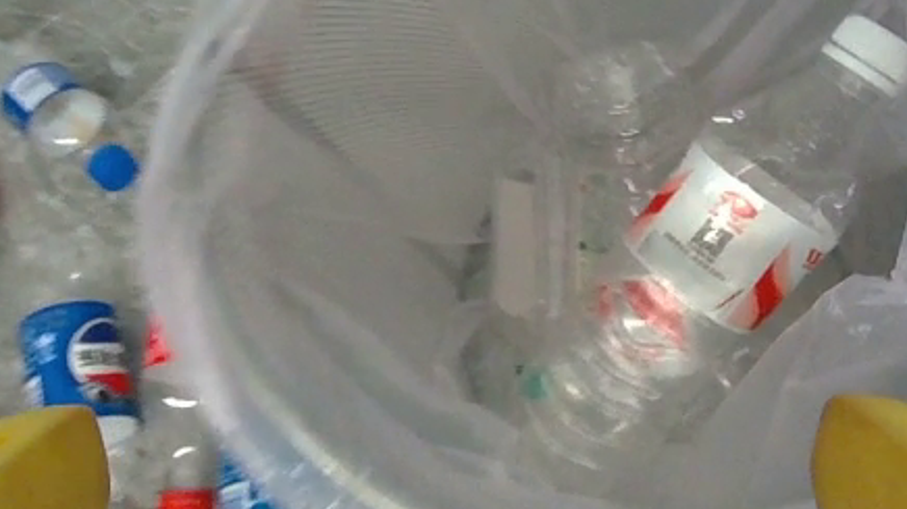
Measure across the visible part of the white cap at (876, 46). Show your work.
Real size ≈ 1.8 cm
Edges: (859, 74), (887, 30)
Size in pixels = √((887 − 859)² + (74 − 30)²) = 52 px
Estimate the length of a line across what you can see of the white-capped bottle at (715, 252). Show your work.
Real size ≈ 5.9 cm
Edges: (649, 205), (781, 299)
Size in pixels = √((781 − 649)² + (299 − 205)²) = 162 px
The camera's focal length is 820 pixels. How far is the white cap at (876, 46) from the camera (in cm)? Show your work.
Distance = focal length × real size ÷ size in pixels = 820 × 1.8 ÷ 52 = 28.4 cm
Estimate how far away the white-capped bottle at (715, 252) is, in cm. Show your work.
Distance = focal length × real size ÷ size in pixels = 820 × 5.9 ÷ 162 = 29.9 cm
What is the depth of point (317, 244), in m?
0.31
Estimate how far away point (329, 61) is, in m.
0.30
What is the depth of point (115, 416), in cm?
47.0
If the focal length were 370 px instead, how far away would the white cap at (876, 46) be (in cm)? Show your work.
Distance = focal length × real size ÷ size in pixels = 370 × 1.8 ÷ 52 = 12.8 cm
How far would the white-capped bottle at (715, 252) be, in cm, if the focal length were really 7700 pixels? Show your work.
Distance = focal length × real size ÷ size in pixels = 7700 × 5.9 ÷ 162 = 280.4 cm
